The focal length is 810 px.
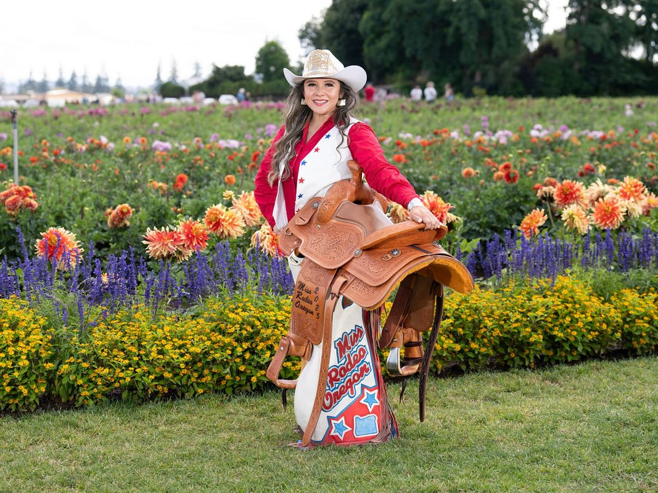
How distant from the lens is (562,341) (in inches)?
199

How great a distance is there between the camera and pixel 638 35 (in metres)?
44.0

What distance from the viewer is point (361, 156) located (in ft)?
11.5

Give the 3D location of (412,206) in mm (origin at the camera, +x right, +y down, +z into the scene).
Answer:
(334, -162, 3267)

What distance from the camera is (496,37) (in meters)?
39.4

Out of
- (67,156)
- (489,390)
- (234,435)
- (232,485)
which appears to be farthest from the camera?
(67,156)

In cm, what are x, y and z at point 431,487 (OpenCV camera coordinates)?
(41, 96, 325)

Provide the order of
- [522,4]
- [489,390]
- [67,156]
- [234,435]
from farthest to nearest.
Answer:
[522,4], [67,156], [489,390], [234,435]

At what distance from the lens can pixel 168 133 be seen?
1586 centimetres

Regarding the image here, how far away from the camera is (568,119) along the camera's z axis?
1845cm

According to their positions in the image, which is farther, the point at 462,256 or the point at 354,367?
the point at 462,256

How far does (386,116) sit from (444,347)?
1532 cm

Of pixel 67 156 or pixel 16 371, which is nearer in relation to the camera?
pixel 16 371

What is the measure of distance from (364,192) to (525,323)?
1863 mm

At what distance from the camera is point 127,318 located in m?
4.62

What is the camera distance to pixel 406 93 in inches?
1624

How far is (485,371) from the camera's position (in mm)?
4984

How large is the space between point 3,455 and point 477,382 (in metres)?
2.59

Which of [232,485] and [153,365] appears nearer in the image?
[232,485]

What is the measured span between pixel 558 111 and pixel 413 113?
3.67 metres

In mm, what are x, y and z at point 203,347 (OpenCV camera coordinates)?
(-691, 554, 4462)

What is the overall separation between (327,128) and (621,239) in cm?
335

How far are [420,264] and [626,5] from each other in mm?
43581
